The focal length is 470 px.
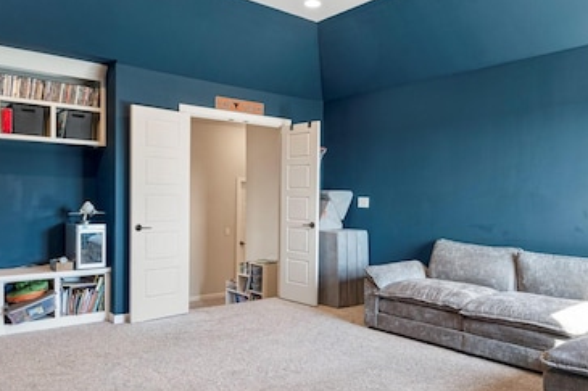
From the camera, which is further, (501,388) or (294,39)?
(294,39)

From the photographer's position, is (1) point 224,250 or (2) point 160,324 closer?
(2) point 160,324

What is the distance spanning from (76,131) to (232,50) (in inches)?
72.5

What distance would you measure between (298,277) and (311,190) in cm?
109

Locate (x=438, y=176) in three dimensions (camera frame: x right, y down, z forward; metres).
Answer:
(1.64, -0.21, 5.24)

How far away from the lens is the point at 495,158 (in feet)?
15.6

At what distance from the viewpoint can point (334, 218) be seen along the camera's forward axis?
6.07 m

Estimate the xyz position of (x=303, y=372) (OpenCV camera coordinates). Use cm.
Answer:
(8, 131, 347)

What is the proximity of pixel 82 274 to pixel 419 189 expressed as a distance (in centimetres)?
369

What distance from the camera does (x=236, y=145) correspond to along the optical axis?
7473 millimetres

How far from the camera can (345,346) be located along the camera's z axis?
4.06m

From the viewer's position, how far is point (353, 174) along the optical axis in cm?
628

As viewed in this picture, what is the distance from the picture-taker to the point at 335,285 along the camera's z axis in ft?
18.2

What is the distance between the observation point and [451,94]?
5.16 metres

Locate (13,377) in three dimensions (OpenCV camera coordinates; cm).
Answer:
(-196, 128, 343)

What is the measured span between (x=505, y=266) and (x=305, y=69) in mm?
3422

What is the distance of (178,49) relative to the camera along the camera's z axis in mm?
5076

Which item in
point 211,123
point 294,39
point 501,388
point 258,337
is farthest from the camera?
point 211,123

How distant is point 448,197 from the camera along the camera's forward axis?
514 cm

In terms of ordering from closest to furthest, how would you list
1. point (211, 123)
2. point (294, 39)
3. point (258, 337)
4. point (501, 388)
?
point (501, 388) < point (258, 337) < point (294, 39) < point (211, 123)

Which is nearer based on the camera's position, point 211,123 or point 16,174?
point 16,174

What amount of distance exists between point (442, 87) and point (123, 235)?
12.4ft

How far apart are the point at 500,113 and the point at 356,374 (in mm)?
3005
